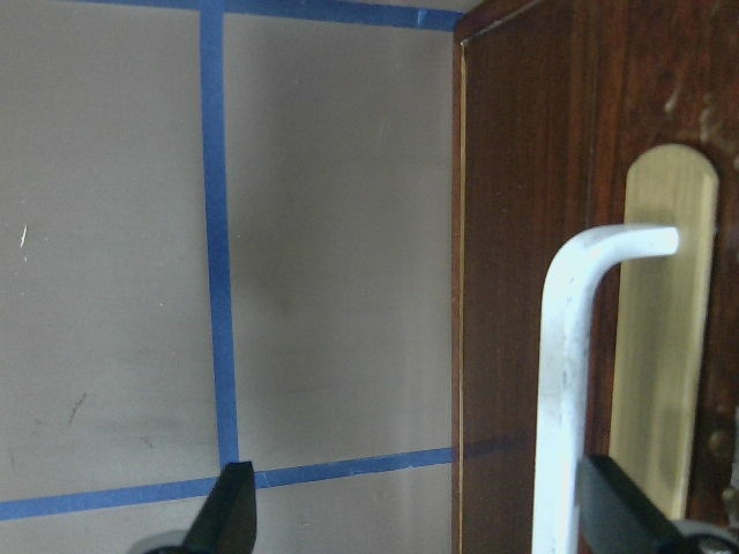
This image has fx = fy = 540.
1. The white bar handle sideways from the fingers: how far?
1) left by 4.4 centimetres
2) right by 4.4 centimetres
2)
2. What's the camera's distance to the white bar handle?
1) 30.3 centimetres
2) 13.8 centimetres
3) 20.4 centimetres
2)
3. How much up-down offset separates the white bar handle from the TCP's approach line in the tool frame?
1) up by 6.6 centimetres
2) down by 6.6 centimetres
1)
